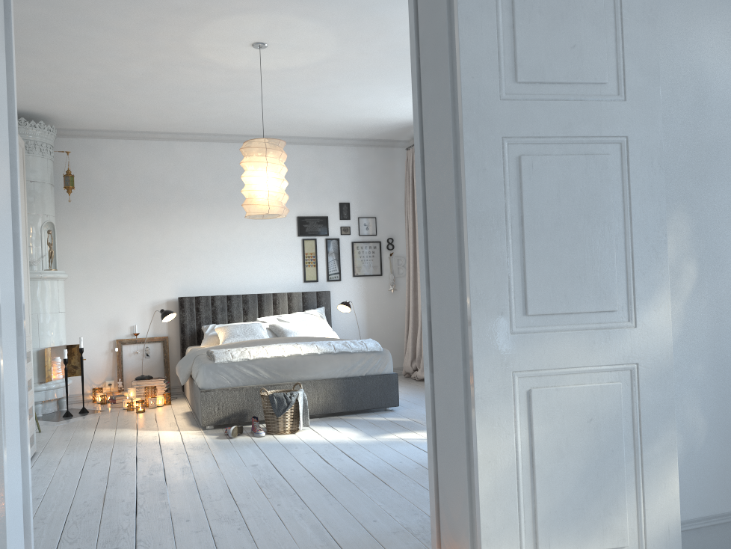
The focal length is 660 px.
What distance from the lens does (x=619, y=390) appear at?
2.08 m

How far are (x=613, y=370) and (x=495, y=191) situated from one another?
67 cm

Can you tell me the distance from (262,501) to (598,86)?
8.04ft

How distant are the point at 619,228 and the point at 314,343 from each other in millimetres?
3753

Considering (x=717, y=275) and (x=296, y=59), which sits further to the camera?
(x=296, y=59)

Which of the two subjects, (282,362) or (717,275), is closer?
(717,275)

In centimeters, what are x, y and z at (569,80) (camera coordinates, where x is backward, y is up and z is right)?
(-208, 60, 64)

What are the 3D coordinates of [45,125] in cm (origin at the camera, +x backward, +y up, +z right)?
(-625, 141, -302)

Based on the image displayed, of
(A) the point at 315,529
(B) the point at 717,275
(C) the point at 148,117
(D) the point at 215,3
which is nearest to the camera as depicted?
(B) the point at 717,275

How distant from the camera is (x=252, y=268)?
7457 millimetres

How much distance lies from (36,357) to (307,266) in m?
2.97

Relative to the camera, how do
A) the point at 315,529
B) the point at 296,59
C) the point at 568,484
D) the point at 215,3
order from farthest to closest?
1. the point at 296,59
2. the point at 215,3
3. the point at 315,529
4. the point at 568,484

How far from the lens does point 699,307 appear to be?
238 centimetres

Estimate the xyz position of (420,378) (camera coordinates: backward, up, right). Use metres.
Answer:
(-7.36, -1.16, 0.61)

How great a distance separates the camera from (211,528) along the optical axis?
2951 mm

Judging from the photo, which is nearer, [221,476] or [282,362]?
[221,476]

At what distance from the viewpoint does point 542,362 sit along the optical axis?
6.69 feet

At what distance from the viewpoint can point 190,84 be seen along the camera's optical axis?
5576mm

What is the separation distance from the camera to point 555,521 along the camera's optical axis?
2031 mm

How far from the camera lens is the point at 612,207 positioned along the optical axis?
2.09 meters

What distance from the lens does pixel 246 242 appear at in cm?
745

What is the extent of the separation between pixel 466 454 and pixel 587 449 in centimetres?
37

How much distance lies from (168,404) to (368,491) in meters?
3.59
